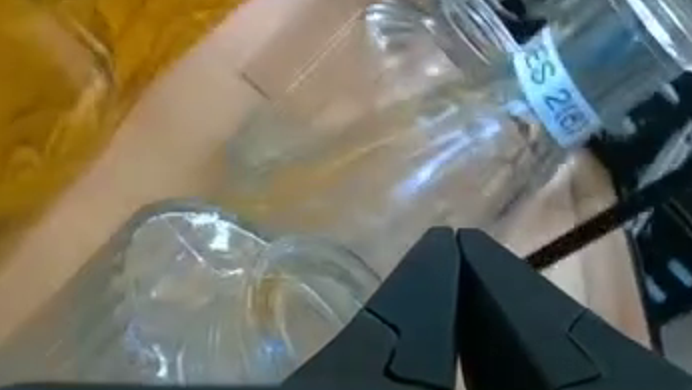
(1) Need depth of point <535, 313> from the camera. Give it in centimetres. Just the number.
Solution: 7.4
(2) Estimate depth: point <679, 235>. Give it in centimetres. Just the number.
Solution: 79.8
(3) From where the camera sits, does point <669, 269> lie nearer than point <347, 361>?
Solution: Nope.
